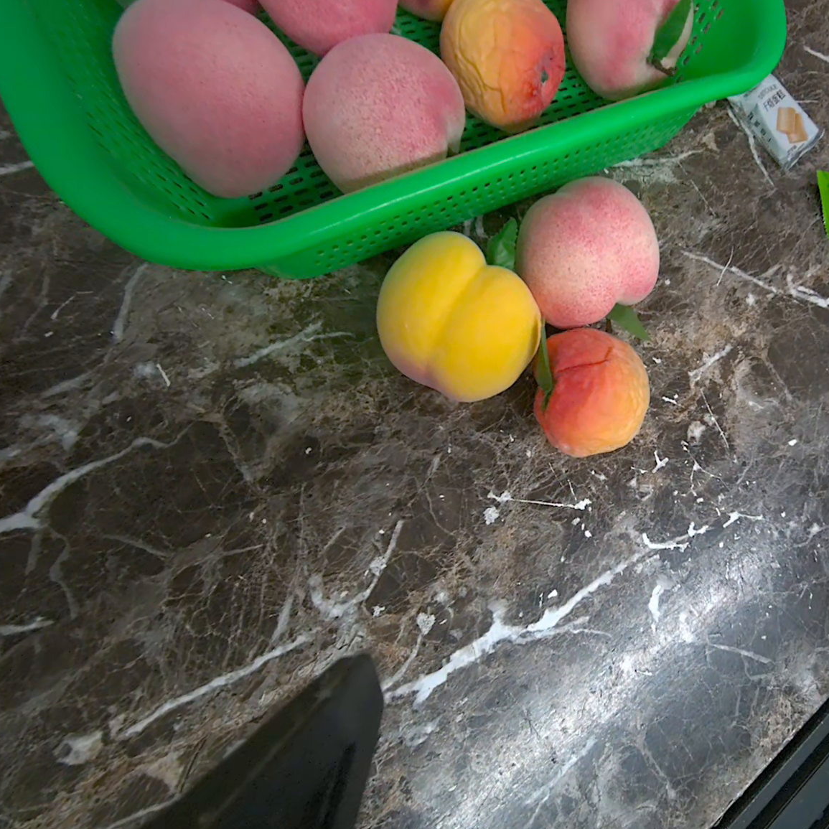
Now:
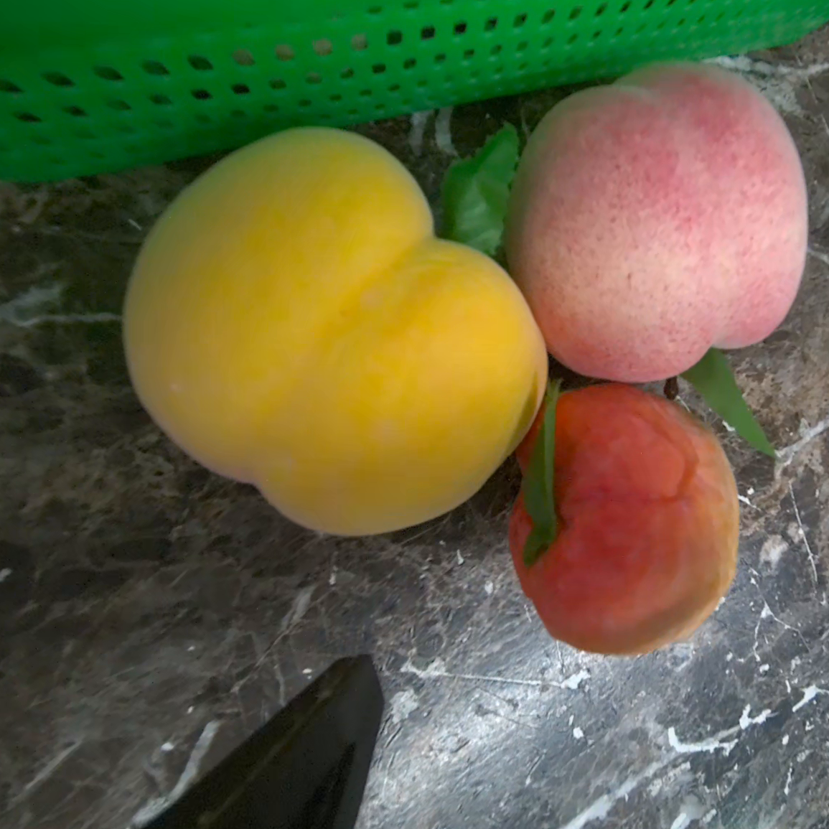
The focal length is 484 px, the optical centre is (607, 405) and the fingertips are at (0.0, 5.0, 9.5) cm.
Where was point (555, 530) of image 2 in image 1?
[552, 385]
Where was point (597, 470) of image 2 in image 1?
[568, 355]
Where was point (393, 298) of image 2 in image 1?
[476, 288]
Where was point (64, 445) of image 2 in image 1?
[327, 391]
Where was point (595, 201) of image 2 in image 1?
[550, 241]
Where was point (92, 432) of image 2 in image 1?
[338, 385]
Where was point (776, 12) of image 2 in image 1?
[653, 134]
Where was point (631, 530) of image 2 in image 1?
[584, 375]
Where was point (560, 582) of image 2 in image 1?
[556, 404]
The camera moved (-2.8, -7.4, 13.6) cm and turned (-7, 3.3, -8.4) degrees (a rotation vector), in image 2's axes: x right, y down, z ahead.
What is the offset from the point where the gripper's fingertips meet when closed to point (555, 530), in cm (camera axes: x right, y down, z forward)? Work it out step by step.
Match in image 1: (552, 385)
Lens distortion: small
Without the rotation = (552, 385) rotated by (7, -3.3, 8.4) degrees = (531, 315)
Disparity in y = 315 − 530 = -215 px
Pixels from centre = 315 − 405 = -90 px
Depth = (focal length × move down − pixels from centre × move ahead) ÷ disparity = (484 × (-7.4) − (-90) × 13.6) ÷ (-215) = (-3581.6 − (-1224)) ÷ (-215) = -2357.6 ÷ (-215) = 11.0 cm
Right of the camera = (x − centre x) × depth ÷ focal length = (555 − 607) × 11.0 ÷ 484 = -1.2 cm
Down from the camera = (y − centre y) × depth ÷ focal length = (530 − 405) × 11.0 ÷ 484 = 2.8 cm
Offset = (right, down, depth) − fingertips = (-1.2, 2.8, 11.0) − (0.0, 5.0, 9.5) = (-1.2, -2.2, 1.5) cm
Between the fingers? no
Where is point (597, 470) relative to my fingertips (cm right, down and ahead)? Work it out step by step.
Match in image 1: (568, 355)
Lens distortion: small
Without the rotation = (568, 355) rotated by (7, -3.3, 8.4) degrees = (551, 286)
Disparity in y = 286 − 470 = -184 px
Pixels from centre = 286 − 405 = -119 px
Depth = (focal length × move down − pixels from centre × move ahead) ÷ disparity = (484 × (-7.4) − (-119) × 13.6) ÷ (-184) = (-3581.6 − (-1618.4)) ÷ (-184) = -1963.2 ÷ (-184) = 10.7 cm
Right of the camera = (x − centre x) × depth ÷ focal length = (597 − 607) × 10.7 ÷ 484 = -0.2 cm
Down from the camera = (y − centre y) × depth ÷ focal length = (470 − 405) × 10.7 ÷ 484 = 1.4 cm
Offset = (right, down, depth) − fingertips = (-0.2, 1.4, 10.7) − (0.0, 5.0, 9.5) = (-0.2, -3.6, 1.2) cm
Between the fingers? no
